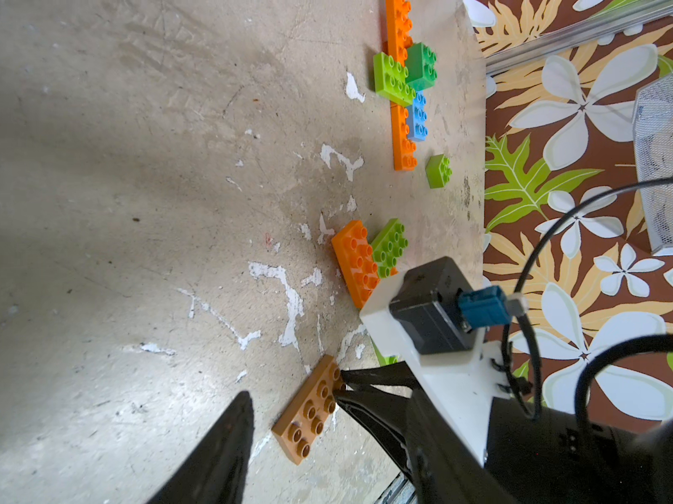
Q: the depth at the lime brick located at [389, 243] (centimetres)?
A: 26.4 cm
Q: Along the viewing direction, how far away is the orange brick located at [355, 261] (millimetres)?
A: 221 mm
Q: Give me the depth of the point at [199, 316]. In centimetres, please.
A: 14.8 cm
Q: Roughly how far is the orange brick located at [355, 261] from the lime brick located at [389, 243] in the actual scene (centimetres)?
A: 5.7 cm
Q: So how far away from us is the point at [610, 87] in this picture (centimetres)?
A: 60.4 cm
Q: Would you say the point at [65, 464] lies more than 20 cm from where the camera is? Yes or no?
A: No
